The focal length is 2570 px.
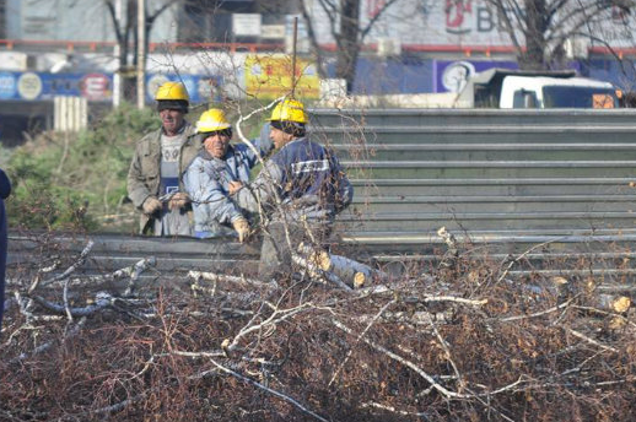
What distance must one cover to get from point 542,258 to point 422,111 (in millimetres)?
2346

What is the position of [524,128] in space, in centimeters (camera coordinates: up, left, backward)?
(66, -165, -2048)

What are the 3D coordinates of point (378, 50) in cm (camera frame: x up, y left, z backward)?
(327, -124, -5237)

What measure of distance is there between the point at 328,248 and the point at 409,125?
4.13m

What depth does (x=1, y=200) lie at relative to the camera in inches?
551

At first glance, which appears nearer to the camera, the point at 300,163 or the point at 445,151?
the point at 300,163

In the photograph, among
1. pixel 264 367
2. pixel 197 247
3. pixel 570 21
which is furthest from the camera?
pixel 570 21

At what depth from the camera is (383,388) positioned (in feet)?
48.6

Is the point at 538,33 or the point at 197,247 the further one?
the point at 538,33

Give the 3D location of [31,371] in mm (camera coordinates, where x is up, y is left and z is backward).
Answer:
(-935, 1672, -14987)

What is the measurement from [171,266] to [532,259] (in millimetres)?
3206

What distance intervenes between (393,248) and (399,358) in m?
4.72

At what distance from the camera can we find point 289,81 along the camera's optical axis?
60.2 ft

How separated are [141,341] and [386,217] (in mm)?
5213

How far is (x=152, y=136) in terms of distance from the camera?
65.3 ft

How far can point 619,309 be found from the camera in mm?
15769

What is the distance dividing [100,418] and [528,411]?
2.52 meters

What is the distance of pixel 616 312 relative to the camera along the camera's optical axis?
1578 cm

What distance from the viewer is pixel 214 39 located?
23.2 metres

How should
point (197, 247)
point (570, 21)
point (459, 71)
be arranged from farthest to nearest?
point (459, 71)
point (570, 21)
point (197, 247)

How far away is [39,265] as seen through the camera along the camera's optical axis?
1622 cm

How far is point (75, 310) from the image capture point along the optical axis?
1564cm

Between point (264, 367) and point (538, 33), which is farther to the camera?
point (538, 33)
